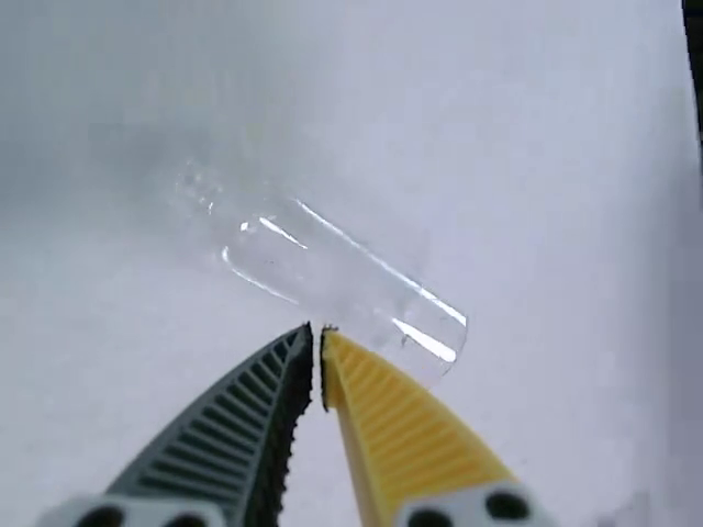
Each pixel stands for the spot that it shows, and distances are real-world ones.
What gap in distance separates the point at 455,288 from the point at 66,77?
0.181 m

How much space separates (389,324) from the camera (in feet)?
0.733

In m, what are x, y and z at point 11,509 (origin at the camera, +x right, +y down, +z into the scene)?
(-0.107, 0.077, 0.154)

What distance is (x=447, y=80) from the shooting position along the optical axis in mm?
242

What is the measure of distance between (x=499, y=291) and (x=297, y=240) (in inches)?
4.46

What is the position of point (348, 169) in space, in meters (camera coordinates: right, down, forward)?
(-0.002, -0.042, 0.218)

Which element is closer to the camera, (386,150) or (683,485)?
(386,150)

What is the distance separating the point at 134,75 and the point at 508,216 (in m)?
0.185

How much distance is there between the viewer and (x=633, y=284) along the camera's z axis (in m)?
0.309

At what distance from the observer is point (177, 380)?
18.2cm

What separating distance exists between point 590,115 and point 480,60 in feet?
0.298

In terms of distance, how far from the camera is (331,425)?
0.205m

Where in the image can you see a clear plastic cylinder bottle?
(330,286)

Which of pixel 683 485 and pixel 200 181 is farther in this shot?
pixel 683 485

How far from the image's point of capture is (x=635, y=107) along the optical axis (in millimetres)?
317

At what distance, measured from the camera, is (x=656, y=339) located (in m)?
0.317

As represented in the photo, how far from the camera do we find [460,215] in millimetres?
246
